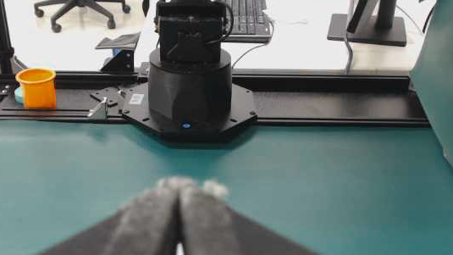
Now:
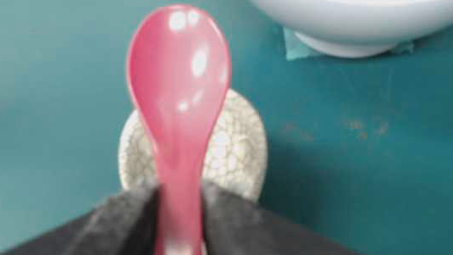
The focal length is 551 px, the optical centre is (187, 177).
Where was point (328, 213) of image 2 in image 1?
out of view
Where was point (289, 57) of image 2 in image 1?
out of view
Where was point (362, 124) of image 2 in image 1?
out of view
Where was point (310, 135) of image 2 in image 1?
out of view
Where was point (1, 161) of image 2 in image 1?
out of view
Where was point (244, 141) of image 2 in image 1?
out of view
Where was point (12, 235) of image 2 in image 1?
out of view
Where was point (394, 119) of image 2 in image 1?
out of view
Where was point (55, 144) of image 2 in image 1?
out of view
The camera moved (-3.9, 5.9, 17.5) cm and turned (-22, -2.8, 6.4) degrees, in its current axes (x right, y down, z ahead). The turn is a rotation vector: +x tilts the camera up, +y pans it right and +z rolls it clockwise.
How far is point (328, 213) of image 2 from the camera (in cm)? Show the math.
Match in image 1: out of view, so can't triangulate
Depth ≈ 24.3 cm
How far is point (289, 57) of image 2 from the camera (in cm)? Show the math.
Match in image 1: out of view, so can't triangulate
Depth ≈ 29.9 cm
